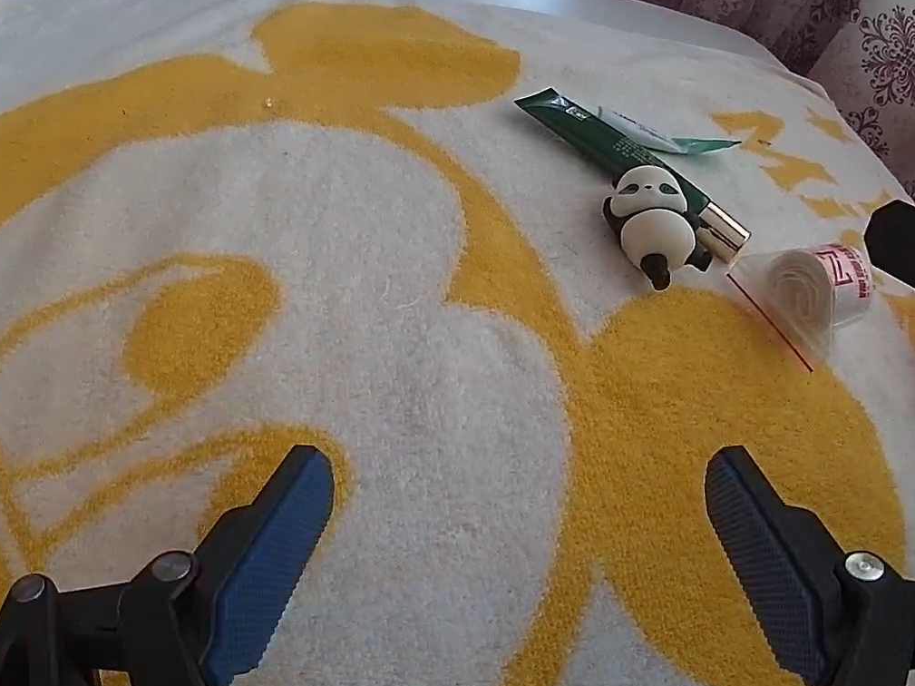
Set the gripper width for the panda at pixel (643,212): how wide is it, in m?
0.029 m
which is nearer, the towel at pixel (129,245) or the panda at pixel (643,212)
The towel, I think.
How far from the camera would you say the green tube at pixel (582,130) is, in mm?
I'd say 253 mm.
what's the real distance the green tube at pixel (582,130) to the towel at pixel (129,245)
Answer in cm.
Just about 19.9 cm.
